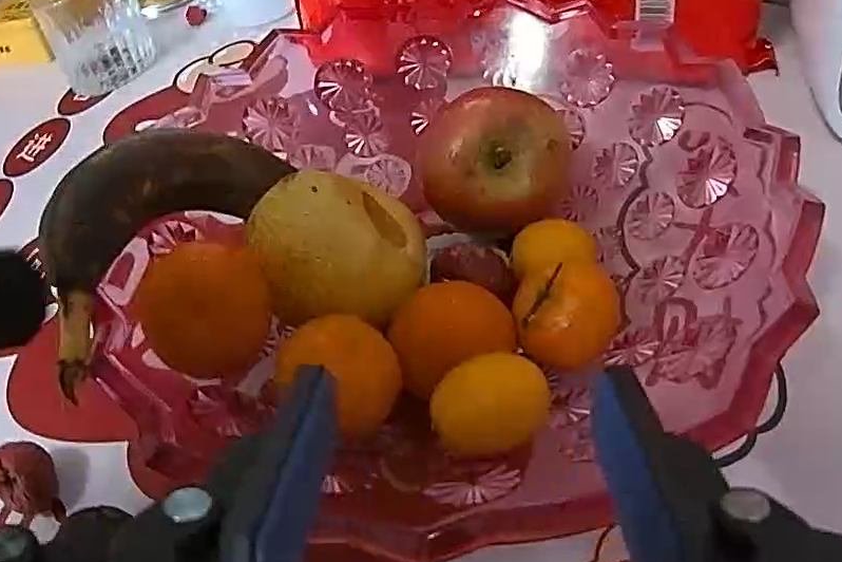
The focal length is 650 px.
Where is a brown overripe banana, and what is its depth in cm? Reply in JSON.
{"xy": [144, 193], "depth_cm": 21.6}
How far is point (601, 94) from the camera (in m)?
0.301
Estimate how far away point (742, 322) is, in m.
0.186
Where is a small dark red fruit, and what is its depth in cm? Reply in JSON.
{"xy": [22, 479], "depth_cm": 19.7}
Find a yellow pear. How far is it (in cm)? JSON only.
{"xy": [339, 246], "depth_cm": 21.1}
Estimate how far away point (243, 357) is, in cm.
19.6
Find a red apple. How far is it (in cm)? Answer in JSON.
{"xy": [493, 162], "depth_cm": 25.6}
